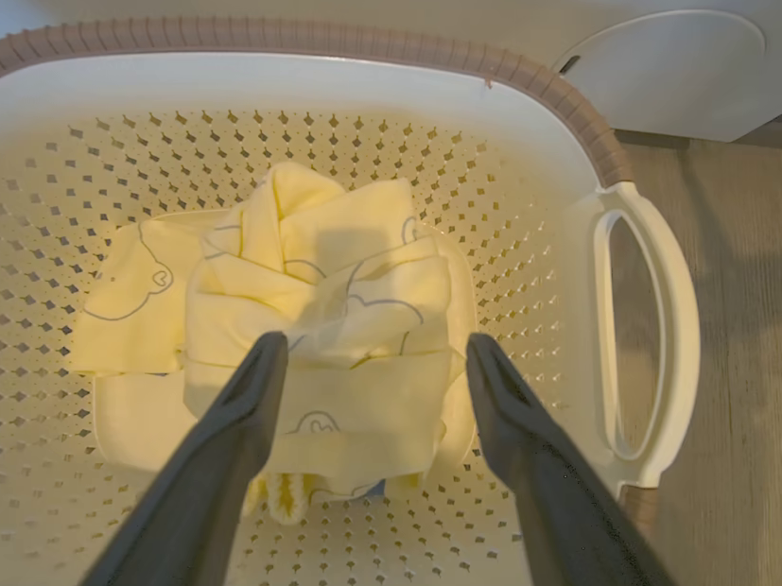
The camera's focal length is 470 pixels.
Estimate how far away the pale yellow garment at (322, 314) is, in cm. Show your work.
Physical size ≈ 15.9 cm
Opposite edges: (322, 177), (322, 499)
Size in pixels = 499 - 177 = 322 px
Distance = focal length * physical size / size in pixels = 470 * 15.9 / 322 = 23.2 cm
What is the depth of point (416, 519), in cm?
23.4
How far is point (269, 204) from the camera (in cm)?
21.8
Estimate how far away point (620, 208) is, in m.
0.183
